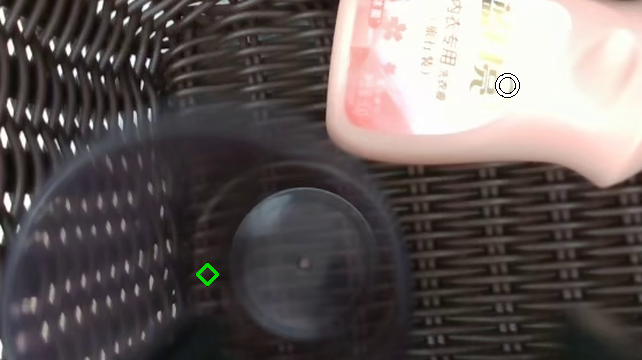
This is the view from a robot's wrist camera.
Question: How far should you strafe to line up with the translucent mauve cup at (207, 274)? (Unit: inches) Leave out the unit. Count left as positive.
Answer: +2.1

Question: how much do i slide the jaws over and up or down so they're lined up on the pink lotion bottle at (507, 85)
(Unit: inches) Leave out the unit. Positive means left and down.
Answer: -1.2, -1.0

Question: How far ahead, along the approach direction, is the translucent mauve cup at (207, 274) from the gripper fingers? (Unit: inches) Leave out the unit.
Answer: 3.2

